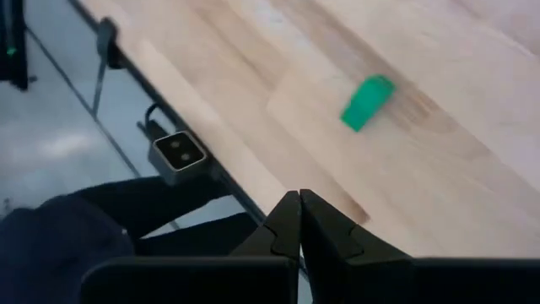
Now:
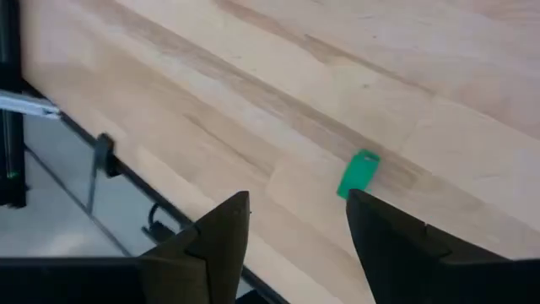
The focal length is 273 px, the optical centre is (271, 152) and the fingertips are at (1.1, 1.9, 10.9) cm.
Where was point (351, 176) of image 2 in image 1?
[358, 102]
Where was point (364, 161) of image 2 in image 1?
[377, 88]
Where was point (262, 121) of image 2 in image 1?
[279, 25]
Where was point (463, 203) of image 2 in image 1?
[467, 149]
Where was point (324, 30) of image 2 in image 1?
out of view
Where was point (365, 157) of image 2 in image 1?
[379, 84]
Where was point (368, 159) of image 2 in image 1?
[381, 87]
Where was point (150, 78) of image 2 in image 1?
out of view
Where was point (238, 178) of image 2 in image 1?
[240, 86]
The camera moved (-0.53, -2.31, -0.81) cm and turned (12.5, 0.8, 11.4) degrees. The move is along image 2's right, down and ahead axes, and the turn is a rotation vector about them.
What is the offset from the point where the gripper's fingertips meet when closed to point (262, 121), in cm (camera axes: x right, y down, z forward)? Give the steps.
Same point in image 1: (279, 25)
Lens distortion: small
Corrected for the turn = (279, 25) rotated by (-12.5, -0.8, -11.4) degrees = (257, 93)
Disparity in y = 93 - 121 = -28 px
Pixels from centre = 93 - 152 = -59 px
Depth = (focal length × move down - pixels from centre × move ahead) / disparity = (273 × (-2.31) - (-59) × (-0.81)) / (-28) = (-630.63 - 47.79) / (-28) = -678.42 / (-28) = 24.2 cm
Right of the camera = (x - centre x) × depth / focal length = (262 - 271) × 24.2 / 273 = -0.8 cm
Down from the camera = (y - centre y) × depth / focal length = (121 - 152) × 24.2 / 273 = -2.7 cm
From the fingertips = (right, down, depth) - fingertips = (-0.8, -2.7, 24.2) - (1.1, 1.9, 10.9) = (-1.9, -4.6, 13.3) cm
Between the fingers? no
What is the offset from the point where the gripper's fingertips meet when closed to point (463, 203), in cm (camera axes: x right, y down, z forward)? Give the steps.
Same point in image 1: (467, 149)
Lens distortion: small
Corrected for the turn = (467, 149) rotated by (-12.5, -0.8, -11.4) degrees = (464, 170)
Disparity in y = 170 - 203 = -33 px
Pixels from centre = 170 - 152 = 18 px
Depth = (focal length × move down - pixels from centre × move ahead) / disparity = (273 × (-2.31) - 18 × (-0.81)) / (-33) = (-630.63 - (-14.58)) / (-33) = -616.05 / (-33) = 18.7 cm
Right of the camera ≈ 13.4 cm
Down from the camera ≈ 3.6 cm
From the fingertips = (right, down, depth) - fingertips = (13.4, 3.6, 18.7) - (1.1, 1.9, 10.9) = (12.3, 1.7, 7.8) cm
Between the fingers? no
